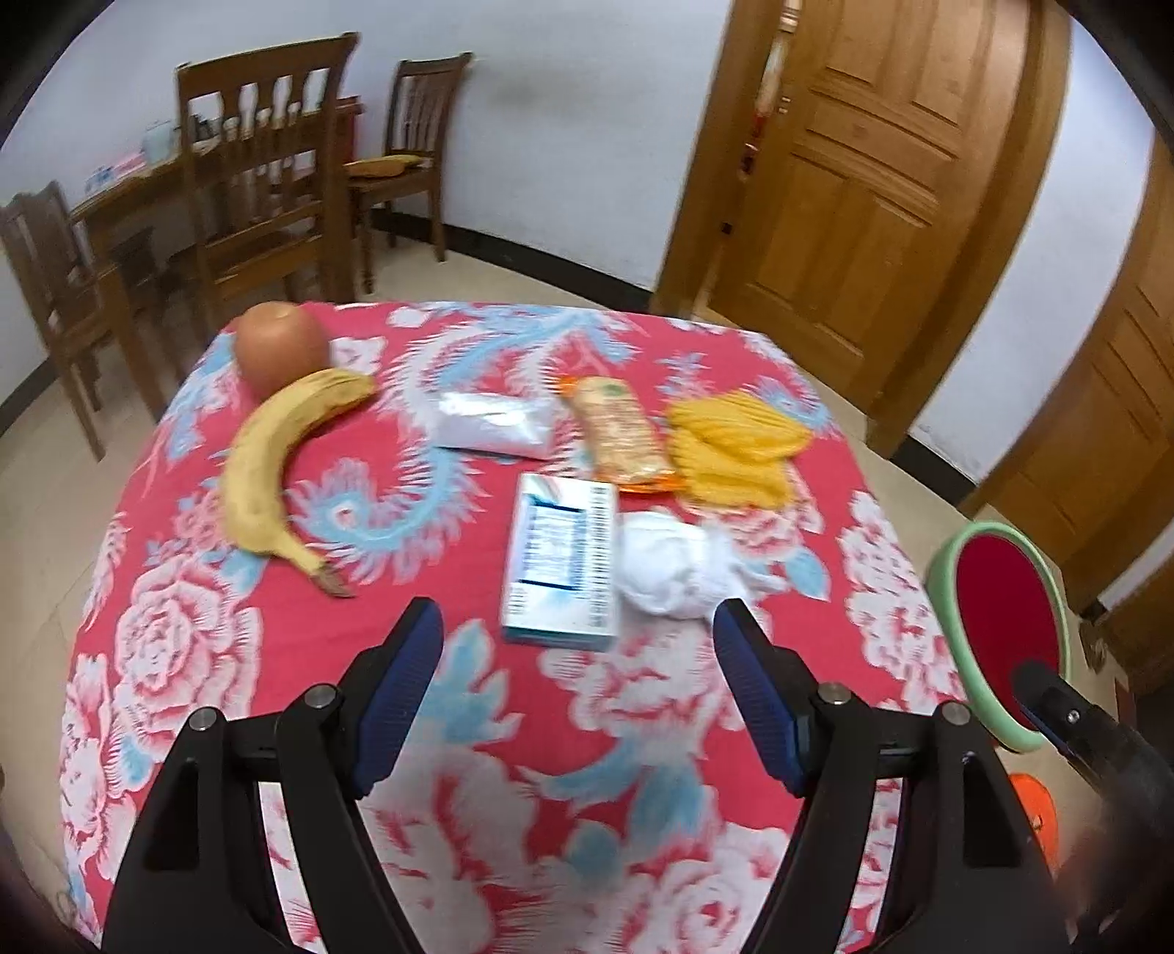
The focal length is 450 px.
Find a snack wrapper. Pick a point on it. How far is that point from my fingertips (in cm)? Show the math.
Where the fingertips would meet: pixel (582, 605), depth ≈ 13.1 cm
Snack wrapper: pixel (620, 433), depth ≈ 27.1 cm
Ahead = object depth − fingertip depth = 27.1 − 13.1 = 14.0 cm
Right of the fingertips ≈ 2.3 cm
Down from the fingertips ≈ -6.7 cm
Distance = √(ahead² + right² + down²) = √(14.0² + 2.3² + (-6.7)²) = 15.7 cm
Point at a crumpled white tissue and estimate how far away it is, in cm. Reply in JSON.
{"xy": [671, 561], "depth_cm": 18.7}
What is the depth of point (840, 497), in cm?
29.9
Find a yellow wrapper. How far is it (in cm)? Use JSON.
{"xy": [734, 448], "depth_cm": 27.0}
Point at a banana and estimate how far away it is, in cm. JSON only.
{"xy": [271, 470], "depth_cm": 20.4}
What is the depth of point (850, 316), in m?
1.311
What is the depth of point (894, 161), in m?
0.887
